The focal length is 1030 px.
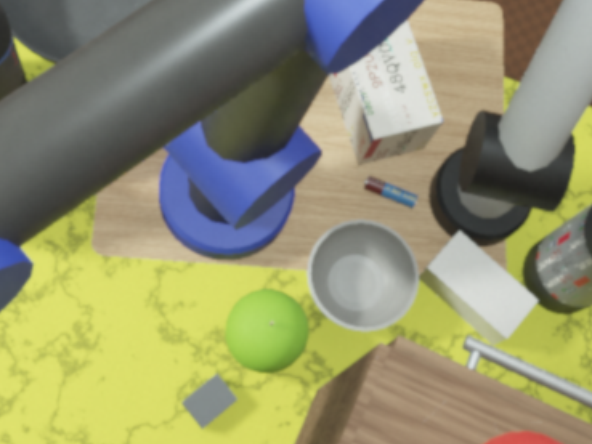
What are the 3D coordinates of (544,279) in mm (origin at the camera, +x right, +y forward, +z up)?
(222, 917, -52)

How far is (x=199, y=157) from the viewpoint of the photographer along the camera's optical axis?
772 mm

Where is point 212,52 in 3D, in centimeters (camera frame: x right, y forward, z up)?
(-4.5, 54.6, 9.1)

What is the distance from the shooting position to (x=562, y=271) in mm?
878

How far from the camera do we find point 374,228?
3.036 feet

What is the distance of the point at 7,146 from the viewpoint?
0.530 metres

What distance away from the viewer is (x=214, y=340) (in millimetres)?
916

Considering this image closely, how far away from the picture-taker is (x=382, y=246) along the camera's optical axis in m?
0.938

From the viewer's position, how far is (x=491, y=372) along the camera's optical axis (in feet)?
3.081

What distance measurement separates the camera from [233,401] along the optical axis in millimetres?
888

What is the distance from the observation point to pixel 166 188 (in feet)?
2.985
